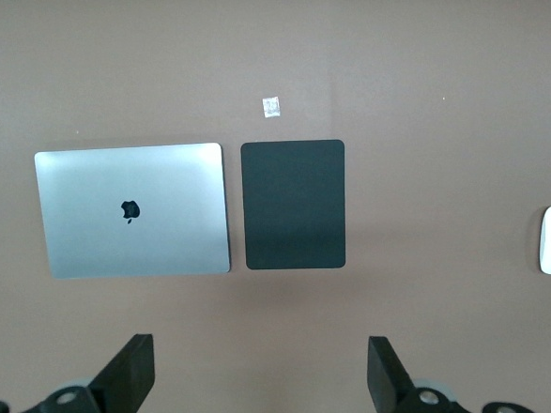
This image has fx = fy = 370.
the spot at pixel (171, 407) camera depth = 0.653m
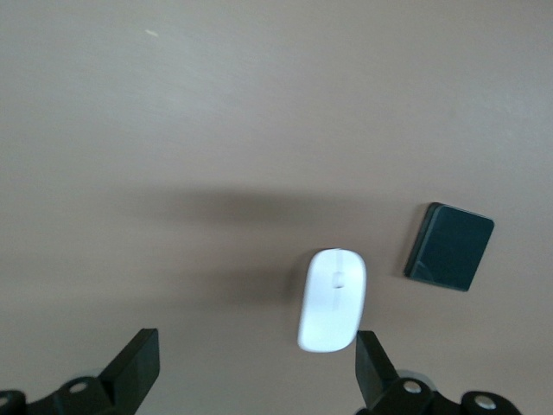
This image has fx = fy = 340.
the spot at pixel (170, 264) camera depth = 0.311m
